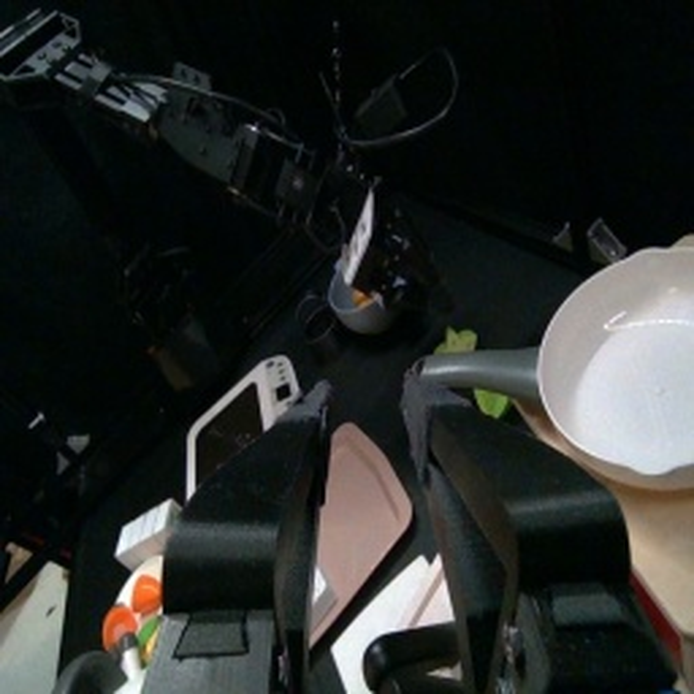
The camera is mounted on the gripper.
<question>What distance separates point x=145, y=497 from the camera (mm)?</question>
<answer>715 millimeters</answer>
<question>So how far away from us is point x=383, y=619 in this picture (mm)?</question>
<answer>374 millimeters</answer>
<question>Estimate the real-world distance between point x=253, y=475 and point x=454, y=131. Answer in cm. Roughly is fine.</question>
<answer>60 centimeters</answer>
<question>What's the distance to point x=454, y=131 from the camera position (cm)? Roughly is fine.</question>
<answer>60 centimeters</answer>
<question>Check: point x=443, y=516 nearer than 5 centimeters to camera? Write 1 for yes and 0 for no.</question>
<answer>0</answer>
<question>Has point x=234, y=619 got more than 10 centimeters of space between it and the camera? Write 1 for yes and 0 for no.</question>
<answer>0</answer>
